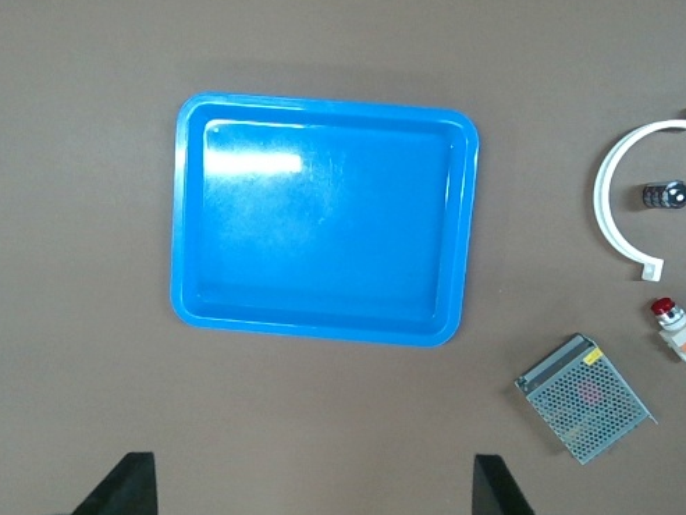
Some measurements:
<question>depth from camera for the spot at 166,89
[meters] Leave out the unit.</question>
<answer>0.627</answer>
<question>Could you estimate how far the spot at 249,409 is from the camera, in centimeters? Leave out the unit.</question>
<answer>66.0</answer>
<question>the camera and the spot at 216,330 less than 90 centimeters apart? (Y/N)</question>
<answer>Y.</answer>
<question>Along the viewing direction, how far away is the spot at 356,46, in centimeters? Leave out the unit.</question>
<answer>61.6</answer>
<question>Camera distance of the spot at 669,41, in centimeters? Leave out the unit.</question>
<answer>60.4</answer>
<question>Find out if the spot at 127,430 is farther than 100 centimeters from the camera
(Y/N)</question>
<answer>N.</answer>
